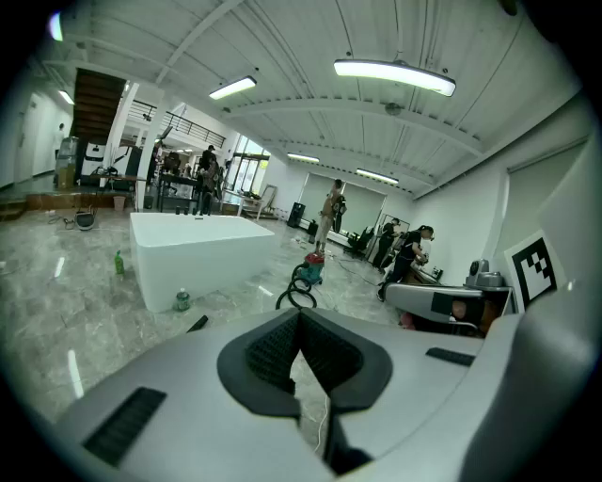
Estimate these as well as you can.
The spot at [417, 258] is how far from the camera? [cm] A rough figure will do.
Around 227 centimeters.

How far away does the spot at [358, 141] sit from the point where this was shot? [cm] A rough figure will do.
The camera is 299 centimeters from the spot at [358, 141].

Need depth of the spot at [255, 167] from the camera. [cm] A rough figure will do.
It's 557 centimeters away.

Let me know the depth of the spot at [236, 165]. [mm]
About 4944 millimeters from the camera.

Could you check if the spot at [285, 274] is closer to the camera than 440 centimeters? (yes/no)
yes

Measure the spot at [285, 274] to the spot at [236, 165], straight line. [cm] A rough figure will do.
roughly 498 centimeters

